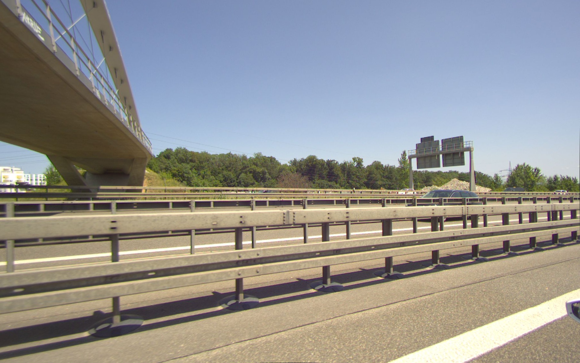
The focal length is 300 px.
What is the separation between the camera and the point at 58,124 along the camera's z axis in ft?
69.9

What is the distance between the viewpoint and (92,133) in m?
24.6

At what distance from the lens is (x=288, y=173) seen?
101 ft

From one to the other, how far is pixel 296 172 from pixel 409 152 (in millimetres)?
35856

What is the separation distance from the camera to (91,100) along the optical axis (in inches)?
603

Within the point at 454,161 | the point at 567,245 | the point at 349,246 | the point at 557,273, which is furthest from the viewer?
the point at 454,161

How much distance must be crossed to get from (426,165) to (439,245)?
56.2 metres

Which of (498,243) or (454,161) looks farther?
(454,161)

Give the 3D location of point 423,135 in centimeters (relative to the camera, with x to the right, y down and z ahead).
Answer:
(2489, -885, 5651)

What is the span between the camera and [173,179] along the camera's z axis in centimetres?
5770

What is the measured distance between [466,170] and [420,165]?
34.2 ft

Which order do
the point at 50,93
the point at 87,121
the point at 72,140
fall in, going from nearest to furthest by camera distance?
the point at 50,93 < the point at 87,121 < the point at 72,140

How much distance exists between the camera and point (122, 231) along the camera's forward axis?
2.96 m

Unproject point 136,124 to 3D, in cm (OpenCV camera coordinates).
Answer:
(-1516, -550, 2888)

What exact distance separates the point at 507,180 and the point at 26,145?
9442 centimetres

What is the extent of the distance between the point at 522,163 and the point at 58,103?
309ft

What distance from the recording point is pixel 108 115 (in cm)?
1869

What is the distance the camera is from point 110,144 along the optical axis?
30545 millimetres

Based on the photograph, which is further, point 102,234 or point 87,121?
point 87,121

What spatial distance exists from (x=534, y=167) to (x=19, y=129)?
99.6 m

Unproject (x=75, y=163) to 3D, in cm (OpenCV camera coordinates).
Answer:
(-3232, -287, 4423)

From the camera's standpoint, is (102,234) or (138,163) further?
(138,163)

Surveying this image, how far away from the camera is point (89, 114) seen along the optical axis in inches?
709
